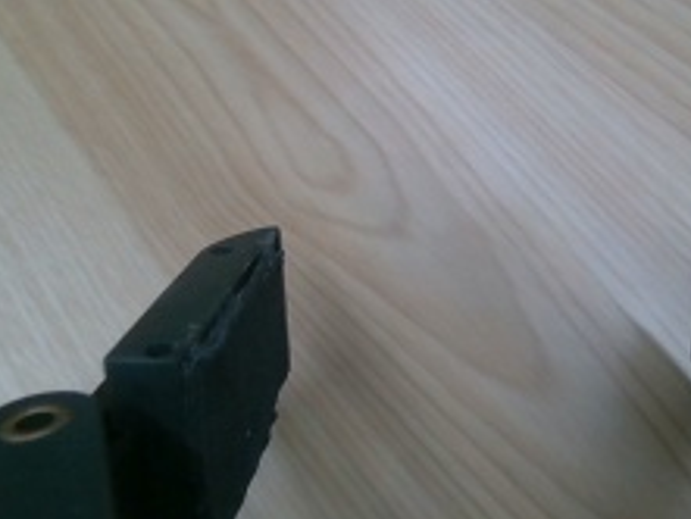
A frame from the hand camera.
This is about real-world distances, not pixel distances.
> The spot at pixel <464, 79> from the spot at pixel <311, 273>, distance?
Close to 5.1 cm.
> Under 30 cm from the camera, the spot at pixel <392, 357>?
yes
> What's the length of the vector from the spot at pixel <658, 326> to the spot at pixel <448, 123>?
Somewhere around 5.4 cm.
